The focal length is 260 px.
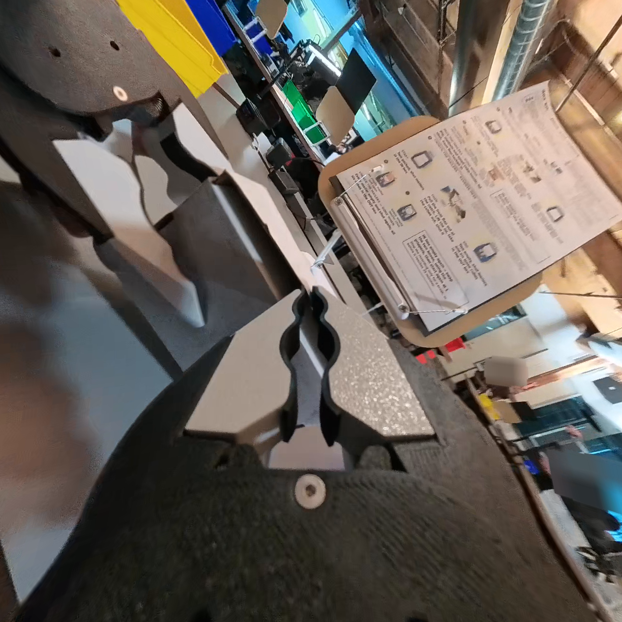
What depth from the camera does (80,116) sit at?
4.58 inches

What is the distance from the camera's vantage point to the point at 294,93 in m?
2.25

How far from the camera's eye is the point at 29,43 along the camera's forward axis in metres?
0.10

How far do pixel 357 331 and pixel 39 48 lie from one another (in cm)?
16.6

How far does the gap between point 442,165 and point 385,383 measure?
46.1 cm

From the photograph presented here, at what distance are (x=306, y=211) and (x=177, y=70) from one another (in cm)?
47.2

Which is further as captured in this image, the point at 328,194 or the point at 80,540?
the point at 328,194

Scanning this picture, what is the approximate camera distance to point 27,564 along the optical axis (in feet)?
0.36

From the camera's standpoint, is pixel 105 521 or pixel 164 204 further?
pixel 164 204

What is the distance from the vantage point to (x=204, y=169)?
0.554ft

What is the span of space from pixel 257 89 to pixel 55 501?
2.70 meters

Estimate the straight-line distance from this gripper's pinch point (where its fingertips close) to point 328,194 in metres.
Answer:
0.32

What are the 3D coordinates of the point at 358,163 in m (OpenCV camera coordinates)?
(0.076, -0.238, 0.421)

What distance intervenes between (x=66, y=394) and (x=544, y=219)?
0.60 metres

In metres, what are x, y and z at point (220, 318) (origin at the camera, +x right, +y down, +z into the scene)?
(-0.054, 0.004, 0.156)

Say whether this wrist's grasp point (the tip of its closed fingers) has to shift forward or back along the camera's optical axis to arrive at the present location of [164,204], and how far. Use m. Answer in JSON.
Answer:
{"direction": "forward", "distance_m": 0.142}

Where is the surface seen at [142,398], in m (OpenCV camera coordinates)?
(-0.114, 0.059, 0.176)

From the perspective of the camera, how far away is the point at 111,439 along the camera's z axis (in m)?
0.15

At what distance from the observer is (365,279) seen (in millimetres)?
2489

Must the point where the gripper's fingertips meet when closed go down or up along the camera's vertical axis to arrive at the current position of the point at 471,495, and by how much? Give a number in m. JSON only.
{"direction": "down", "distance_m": 0.052}

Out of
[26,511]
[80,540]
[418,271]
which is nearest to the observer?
[80,540]

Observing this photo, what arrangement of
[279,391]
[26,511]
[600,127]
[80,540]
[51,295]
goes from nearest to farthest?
[80,540]
[279,391]
[26,511]
[51,295]
[600,127]

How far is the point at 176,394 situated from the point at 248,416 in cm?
2.3

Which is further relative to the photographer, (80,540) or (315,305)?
(315,305)

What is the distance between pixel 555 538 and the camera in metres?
1.52

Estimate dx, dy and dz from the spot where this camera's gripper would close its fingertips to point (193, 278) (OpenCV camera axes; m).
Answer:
(-0.069, -0.005, 0.001)

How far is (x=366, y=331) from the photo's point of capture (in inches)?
3.86
